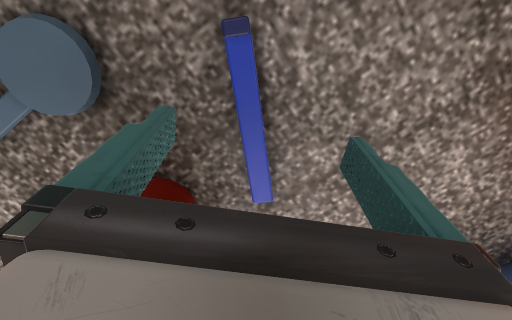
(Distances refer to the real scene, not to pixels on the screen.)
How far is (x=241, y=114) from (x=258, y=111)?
11 mm

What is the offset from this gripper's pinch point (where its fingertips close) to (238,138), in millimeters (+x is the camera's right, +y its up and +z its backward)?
(-17, 2, -22)

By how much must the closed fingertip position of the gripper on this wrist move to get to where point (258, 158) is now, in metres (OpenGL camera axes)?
(-0.002, -0.012, -0.014)

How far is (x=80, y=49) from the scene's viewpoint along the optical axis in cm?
16.3

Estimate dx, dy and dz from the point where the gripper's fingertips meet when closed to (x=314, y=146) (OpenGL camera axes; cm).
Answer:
(3.9, -0.4, -2.4)

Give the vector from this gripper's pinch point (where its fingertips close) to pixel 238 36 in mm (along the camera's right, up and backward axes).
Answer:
(-14, 57, 21)

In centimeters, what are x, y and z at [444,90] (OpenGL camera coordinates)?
(12.6, 4.6, -19.1)

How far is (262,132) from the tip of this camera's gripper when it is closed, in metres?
0.008

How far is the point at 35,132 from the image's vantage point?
20.5cm

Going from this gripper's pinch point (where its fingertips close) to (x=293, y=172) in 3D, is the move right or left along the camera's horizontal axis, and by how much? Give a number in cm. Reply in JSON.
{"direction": "right", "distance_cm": 2.5}

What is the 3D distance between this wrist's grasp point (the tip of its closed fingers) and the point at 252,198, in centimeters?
5.3

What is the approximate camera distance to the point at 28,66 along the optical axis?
0.547 feet

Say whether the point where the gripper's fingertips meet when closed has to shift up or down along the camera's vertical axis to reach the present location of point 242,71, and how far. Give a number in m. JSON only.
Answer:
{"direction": "up", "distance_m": 0.040}

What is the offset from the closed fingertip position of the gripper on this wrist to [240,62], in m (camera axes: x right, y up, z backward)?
(-0.013, 0.045, 0.015)

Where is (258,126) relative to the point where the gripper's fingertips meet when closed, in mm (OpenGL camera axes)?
(-2, 9, -4)

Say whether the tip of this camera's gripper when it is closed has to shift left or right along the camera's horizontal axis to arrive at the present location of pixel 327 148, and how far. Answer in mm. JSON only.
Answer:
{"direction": "right", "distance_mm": 49}

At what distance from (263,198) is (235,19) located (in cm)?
12.2

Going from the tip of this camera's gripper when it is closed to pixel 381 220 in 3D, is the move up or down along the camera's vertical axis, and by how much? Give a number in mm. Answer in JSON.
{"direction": "down", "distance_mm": 41}

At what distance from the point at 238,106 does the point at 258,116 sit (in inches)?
0.57

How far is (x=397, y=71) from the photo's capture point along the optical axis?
0.185 m
